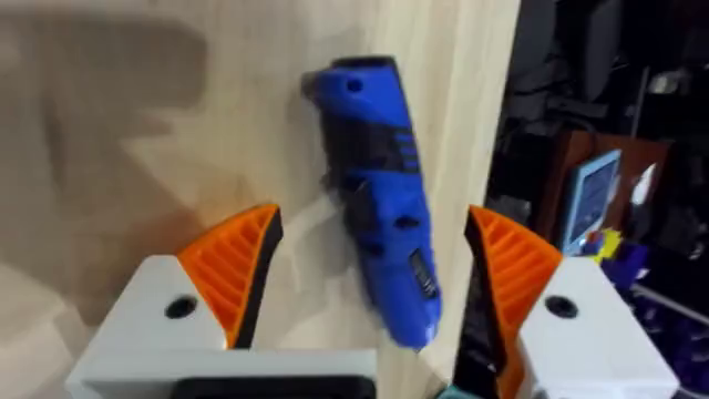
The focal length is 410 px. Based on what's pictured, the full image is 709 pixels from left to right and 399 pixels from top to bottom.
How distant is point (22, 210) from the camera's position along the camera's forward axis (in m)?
0.128

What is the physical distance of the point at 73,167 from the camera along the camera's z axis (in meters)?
0.135

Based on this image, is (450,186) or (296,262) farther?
(450,186)

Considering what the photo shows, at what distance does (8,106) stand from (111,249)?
5.9 cm

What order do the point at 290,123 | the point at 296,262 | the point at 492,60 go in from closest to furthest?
the point at 290,123 → the point at 296,262 → the point at 492,60

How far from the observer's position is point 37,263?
0.447 ft

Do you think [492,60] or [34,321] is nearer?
[34,321]

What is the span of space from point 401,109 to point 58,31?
5.28 inches

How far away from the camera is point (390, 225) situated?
213 mm

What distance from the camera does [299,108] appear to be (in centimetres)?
19.7

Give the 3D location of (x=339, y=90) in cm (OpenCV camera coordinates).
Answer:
(-0.9, -4.7, 18.5)

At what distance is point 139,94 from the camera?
142 millimetres

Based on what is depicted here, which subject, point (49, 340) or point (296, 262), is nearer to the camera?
point (49, 340)

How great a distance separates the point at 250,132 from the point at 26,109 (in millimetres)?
79

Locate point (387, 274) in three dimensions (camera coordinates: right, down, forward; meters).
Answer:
(0.016, 0.045, 0.227)

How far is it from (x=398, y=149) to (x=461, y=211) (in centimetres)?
19.7

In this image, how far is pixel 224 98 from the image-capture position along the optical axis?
6.55 inches

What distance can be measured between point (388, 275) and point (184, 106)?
135 millimetres

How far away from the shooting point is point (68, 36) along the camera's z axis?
0.122 metres

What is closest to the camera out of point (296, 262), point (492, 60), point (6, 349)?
point (6, 349)

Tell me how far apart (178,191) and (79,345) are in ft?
0.227

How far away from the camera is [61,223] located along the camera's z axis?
138 mm

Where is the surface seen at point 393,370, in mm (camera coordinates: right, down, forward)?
(33, 168, 383)
